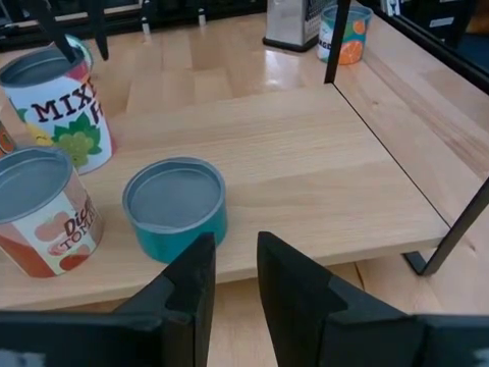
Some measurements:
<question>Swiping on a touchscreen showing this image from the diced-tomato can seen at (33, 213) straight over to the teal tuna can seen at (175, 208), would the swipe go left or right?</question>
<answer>Right</answer>
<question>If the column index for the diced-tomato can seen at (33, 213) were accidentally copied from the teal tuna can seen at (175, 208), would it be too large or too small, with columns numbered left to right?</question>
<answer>Too large</answer>
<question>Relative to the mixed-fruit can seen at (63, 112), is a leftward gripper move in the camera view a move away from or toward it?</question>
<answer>Toward</answer>
